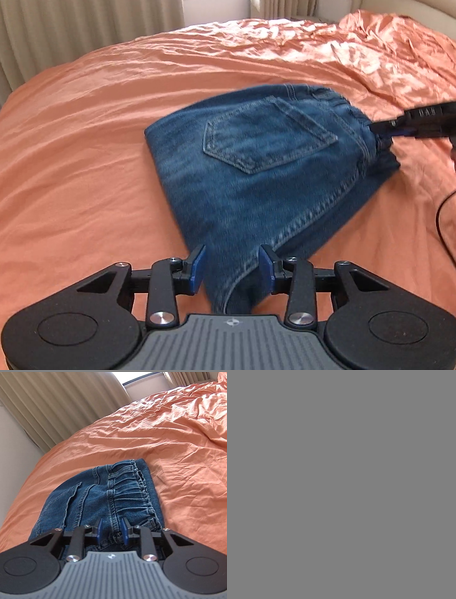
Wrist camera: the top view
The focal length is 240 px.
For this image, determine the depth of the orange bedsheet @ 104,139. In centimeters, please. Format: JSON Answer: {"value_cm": 37.2}
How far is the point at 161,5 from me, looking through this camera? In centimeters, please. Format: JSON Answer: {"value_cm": 118.1}
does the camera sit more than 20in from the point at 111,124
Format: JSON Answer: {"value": false}
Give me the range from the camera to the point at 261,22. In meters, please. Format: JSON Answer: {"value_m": 0.947}
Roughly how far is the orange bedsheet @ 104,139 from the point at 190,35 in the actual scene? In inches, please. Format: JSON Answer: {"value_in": 25.9}
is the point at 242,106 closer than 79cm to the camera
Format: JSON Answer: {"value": true}
